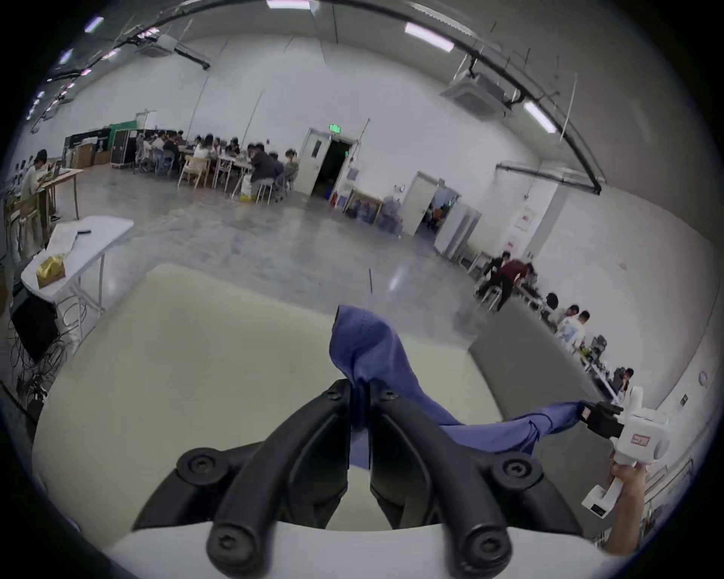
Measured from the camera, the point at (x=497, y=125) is 4.90 metres away.
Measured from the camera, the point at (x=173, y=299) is 0.71 metres away.
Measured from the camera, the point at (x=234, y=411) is 0.51 metres away.
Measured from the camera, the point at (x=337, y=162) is 5.97 metres away.
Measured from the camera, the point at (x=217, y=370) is 0.59 metres away.
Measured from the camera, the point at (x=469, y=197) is 6.39 metres away.
